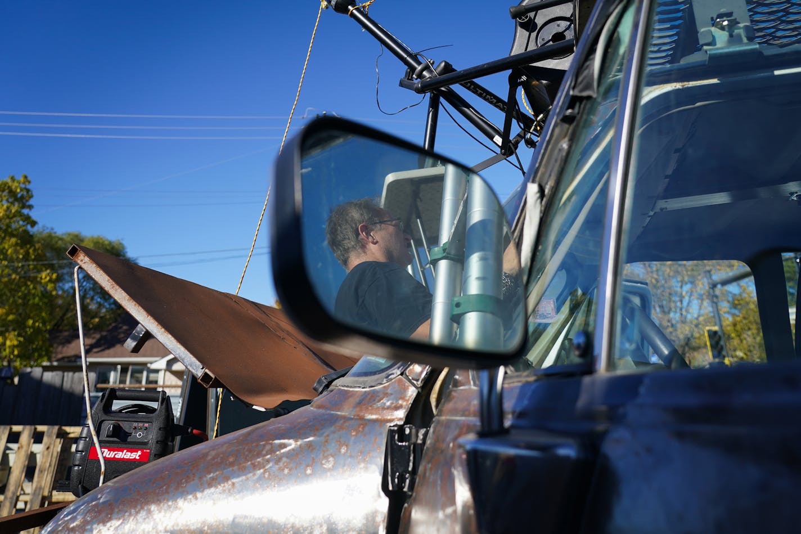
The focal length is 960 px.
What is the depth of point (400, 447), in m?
1.402
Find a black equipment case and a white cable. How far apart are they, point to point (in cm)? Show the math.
Black equipment case: at (122, 437), depth: about 288.1 cm
White cable: at (87, 381), depth: about 276.7 cm
Gap across the image: about 19.4 cm
Depth gap = 288.1 - 276.7 = 11.4 cm
Distance = sqrt(gap across the image^2 + depth gap^2) = sqrt(19.4^2 + 11.4^2) = 22.5 cm
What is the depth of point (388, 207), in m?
1.279
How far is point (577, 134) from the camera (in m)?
1.368
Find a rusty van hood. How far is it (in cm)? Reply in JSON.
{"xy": [216, 331], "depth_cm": 295.1}
